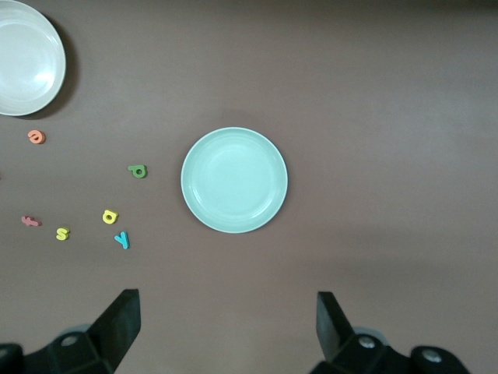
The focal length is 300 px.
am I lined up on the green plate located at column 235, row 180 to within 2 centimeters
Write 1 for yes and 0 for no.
0
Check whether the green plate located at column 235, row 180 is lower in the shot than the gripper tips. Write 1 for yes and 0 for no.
0
